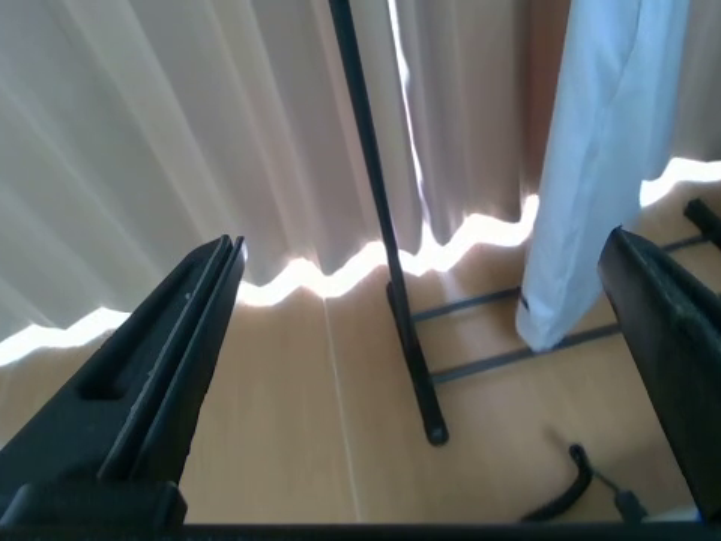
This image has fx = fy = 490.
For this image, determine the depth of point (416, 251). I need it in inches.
46.2 inches.
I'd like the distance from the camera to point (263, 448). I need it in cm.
96.5 centimetres.
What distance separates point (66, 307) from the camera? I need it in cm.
117.8 centimetres.
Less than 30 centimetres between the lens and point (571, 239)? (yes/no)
No.
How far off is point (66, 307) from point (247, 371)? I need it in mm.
468 millimetres.
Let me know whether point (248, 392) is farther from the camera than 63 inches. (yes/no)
No.
